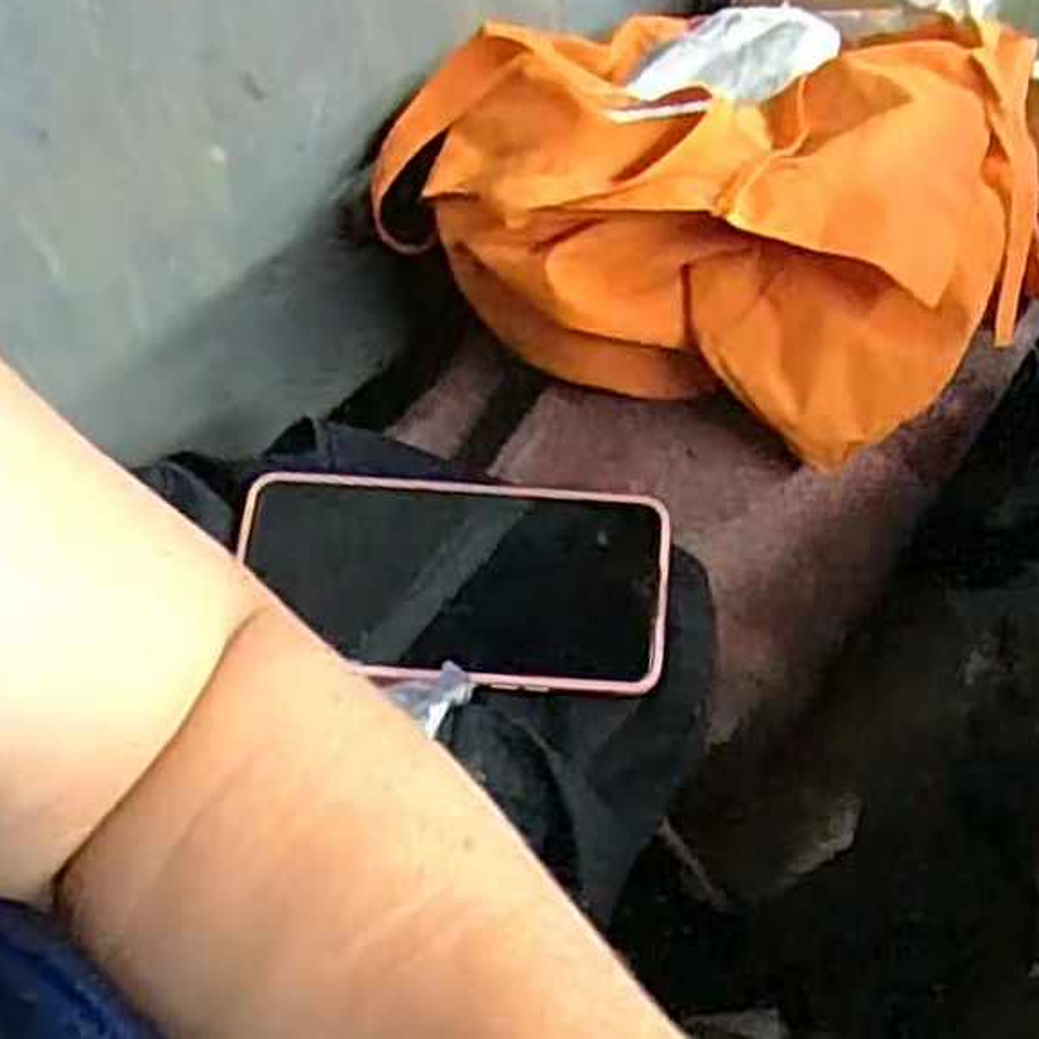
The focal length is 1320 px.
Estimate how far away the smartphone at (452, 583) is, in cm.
50.3
